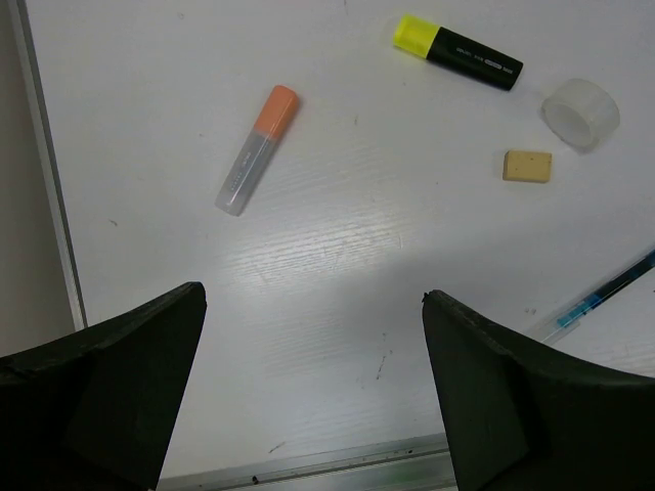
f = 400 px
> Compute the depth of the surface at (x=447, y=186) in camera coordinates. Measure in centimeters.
33.1 centimeters
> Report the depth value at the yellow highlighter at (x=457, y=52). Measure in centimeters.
31.7 centimeters
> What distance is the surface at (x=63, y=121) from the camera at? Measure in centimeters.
38.7 centimeters
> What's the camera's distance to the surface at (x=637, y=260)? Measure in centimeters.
30.8 centimeters
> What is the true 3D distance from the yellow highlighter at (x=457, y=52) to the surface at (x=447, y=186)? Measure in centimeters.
10.6 centimeters
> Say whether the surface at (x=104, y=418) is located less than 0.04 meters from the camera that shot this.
No
